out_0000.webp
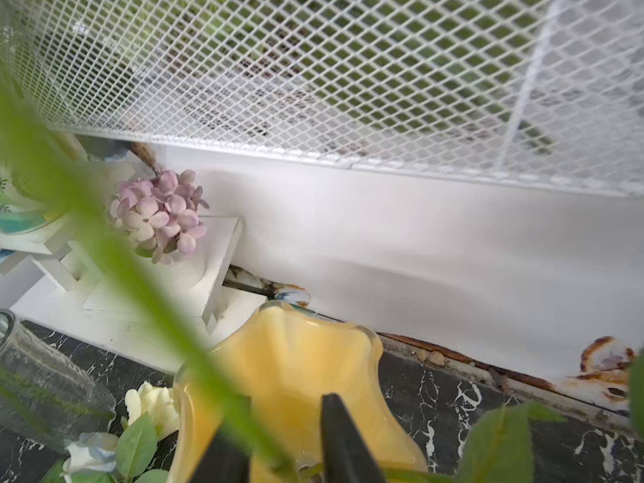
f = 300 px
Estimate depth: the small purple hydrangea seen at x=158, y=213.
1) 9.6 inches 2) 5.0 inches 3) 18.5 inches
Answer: 1) 9.6 inches
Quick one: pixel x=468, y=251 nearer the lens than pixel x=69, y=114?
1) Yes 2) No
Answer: 2) No
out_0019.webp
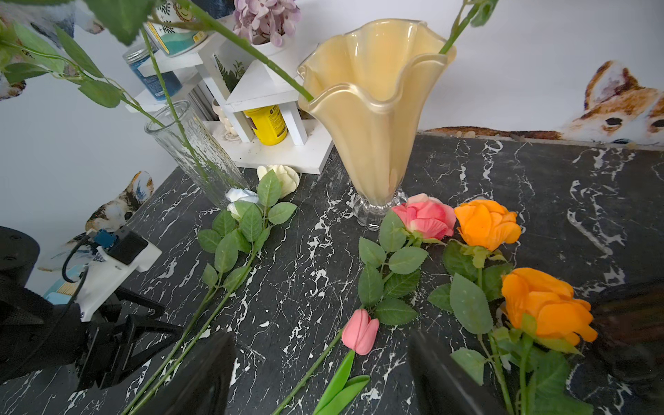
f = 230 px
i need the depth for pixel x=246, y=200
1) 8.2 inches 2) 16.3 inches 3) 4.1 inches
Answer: 2) 16.3 inches
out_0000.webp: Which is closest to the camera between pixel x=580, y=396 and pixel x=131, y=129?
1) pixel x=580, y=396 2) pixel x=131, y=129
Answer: 2) pixel x=131, y=129
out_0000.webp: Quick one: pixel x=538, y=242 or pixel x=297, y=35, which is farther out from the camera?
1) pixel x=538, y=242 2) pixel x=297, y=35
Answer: 1) pixel x=538, y=242
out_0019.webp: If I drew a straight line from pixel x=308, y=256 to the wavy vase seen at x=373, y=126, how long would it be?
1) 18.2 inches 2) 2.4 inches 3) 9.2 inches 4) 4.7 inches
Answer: 3) 9.2 inches
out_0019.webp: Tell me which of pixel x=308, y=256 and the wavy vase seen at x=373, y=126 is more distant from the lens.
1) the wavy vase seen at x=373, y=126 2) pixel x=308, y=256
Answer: 2) pixel x=308, y=256
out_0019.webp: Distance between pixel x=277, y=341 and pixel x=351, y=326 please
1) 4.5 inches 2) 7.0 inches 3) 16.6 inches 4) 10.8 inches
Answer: 1) 4.5 inches
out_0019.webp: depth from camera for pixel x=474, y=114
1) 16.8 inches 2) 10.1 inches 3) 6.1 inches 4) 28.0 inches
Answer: 1) 16.8 inches
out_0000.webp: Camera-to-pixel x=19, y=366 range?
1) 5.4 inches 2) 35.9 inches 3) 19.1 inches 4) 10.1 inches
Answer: 4) 10.1 inches
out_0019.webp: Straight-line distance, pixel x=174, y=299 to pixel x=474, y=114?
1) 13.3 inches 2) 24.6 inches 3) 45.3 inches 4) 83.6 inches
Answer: 2) 24.6 inches
